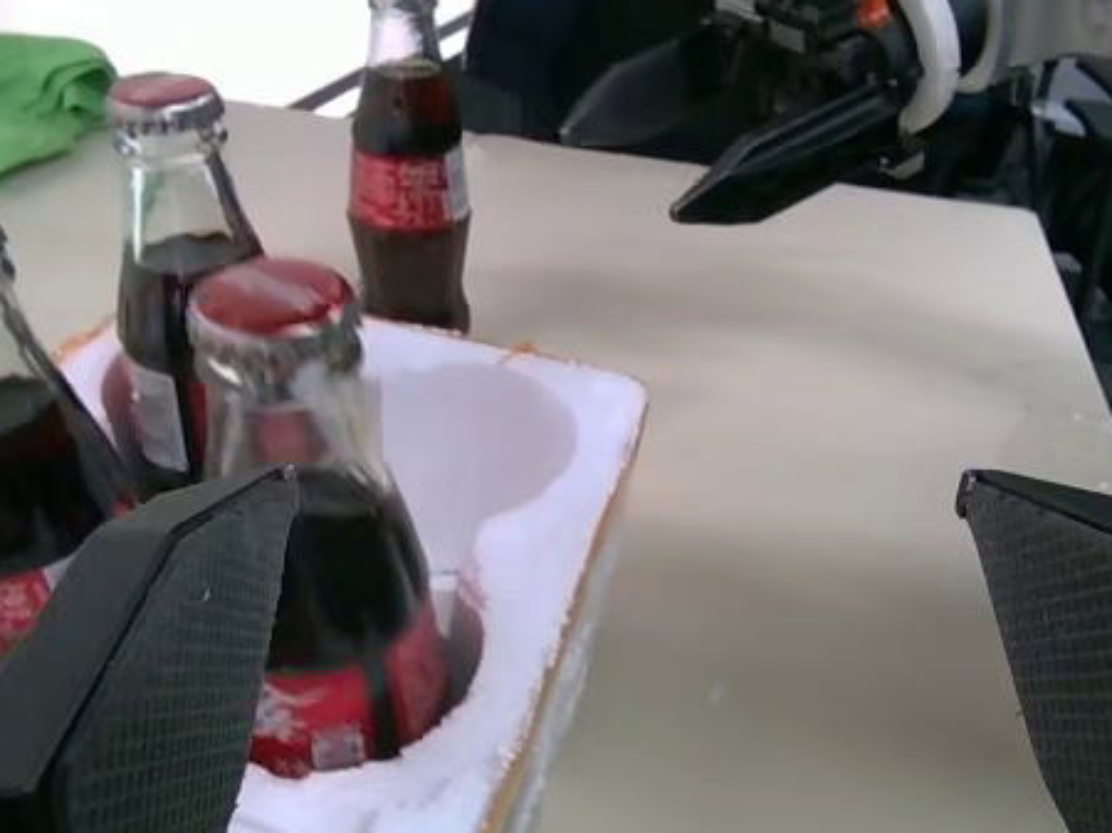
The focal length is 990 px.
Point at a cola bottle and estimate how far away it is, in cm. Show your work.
Location: (406, 169)
Edges: (354, 148), (460, 148)
Span in pixels = 460 − 354 = 106 px
Physical span ≈ 4.5 cm
Depth = focal length × physical span ÷ span in pixels = 990 × 4.5 ÷ 106 = 42.0 cm
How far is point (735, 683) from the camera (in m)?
0.322
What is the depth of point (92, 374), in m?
0.283
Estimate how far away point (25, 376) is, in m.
0.204
